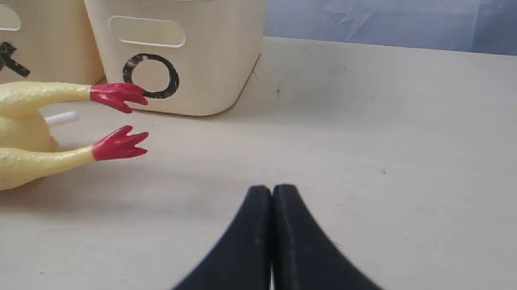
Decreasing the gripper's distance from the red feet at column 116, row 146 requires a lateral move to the left.
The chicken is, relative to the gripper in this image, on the left.
